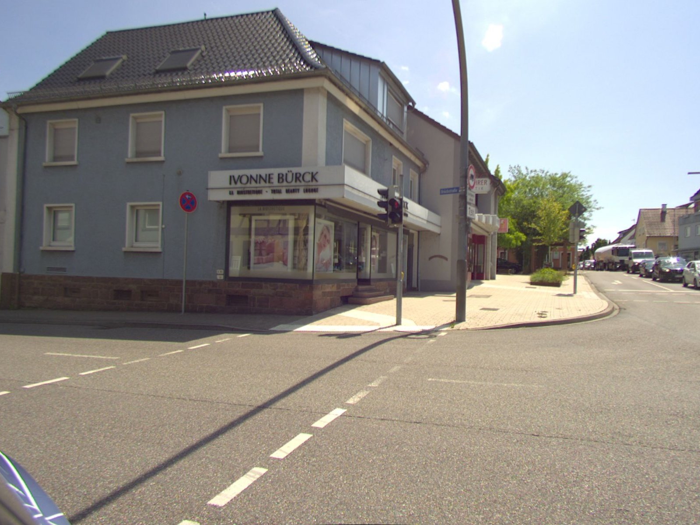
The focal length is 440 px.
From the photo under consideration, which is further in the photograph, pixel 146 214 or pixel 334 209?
pixel 146 214

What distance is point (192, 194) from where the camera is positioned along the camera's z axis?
506 inches

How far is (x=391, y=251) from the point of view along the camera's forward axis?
59.7 feet

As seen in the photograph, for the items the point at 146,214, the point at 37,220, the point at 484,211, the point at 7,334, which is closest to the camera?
the point at 7,334

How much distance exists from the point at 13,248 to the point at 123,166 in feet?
16.7

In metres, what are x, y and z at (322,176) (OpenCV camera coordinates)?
(-0.70, -2.15, 11.16)

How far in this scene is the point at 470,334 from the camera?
9.18 metres

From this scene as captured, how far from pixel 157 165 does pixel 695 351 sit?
1391 cm

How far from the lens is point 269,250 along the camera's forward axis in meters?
12.8

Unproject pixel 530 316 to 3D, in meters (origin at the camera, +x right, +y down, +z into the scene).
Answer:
(4.73, 1.38, 11.24)

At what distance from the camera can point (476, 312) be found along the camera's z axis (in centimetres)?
1222

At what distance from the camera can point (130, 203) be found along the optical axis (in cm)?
1371

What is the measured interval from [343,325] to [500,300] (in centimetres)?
799

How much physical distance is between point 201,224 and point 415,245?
35.5ft

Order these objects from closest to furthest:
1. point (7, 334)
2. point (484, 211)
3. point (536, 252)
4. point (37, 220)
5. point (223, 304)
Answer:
point (7, 334) → point (223, 304) → point (37, 220) → point (484, 211) → point (536, 252)

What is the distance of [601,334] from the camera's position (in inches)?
356

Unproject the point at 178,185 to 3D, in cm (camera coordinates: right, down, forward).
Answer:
(-507, -222, 1313)

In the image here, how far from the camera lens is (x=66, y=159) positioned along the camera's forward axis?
14.7 m

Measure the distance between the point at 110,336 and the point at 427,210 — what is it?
12579 mm

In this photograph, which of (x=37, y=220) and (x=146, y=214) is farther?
(x=37, y=220)

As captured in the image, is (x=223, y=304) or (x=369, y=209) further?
(x=369, y=209)

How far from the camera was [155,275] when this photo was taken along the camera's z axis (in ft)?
43.9

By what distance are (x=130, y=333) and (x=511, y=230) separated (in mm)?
33038
